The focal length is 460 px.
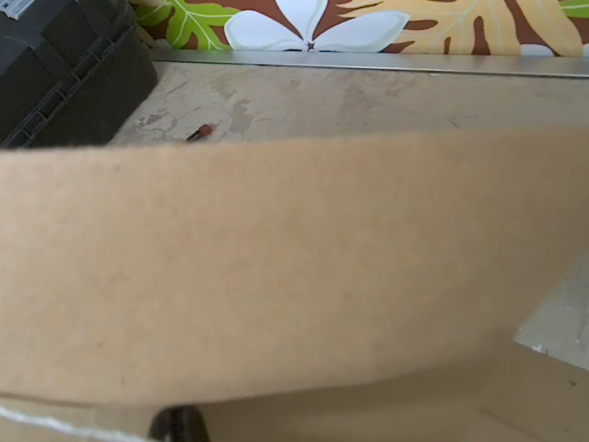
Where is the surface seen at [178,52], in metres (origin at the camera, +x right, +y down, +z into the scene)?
(-0.168, -0.230, 0.634)

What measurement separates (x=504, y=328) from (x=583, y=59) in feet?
1.537

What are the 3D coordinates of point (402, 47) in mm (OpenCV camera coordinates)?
(113, -180, 538)

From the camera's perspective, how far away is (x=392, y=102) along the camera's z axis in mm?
488

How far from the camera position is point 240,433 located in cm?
9.5

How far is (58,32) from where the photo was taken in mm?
439

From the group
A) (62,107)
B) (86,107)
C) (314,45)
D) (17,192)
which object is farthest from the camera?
(314,45)

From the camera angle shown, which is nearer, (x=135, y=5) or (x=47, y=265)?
(x=47, y=265)

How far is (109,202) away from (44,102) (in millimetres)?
485

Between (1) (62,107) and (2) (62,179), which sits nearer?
(2) (62,179)

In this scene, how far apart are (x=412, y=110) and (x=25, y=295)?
0.457m

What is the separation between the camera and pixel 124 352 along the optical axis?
0.235ft

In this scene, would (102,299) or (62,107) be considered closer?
(102,299)

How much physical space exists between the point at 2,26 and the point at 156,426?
0.505 meters

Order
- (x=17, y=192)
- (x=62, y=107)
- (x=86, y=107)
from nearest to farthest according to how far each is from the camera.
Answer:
1. (x=17, y=192)
2. (x=62, y=107)
3. (x=86, y=107)

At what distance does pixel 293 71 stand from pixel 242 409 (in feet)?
1.612

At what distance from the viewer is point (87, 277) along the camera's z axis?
61 mm

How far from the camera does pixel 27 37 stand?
0.419 m

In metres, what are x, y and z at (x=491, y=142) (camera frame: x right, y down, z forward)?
(0.025, -0.010, 0.071)

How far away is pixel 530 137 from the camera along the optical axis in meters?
0.072

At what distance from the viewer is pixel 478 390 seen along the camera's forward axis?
10.7cm

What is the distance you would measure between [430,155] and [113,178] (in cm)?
4.3

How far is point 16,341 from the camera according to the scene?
6.3cm
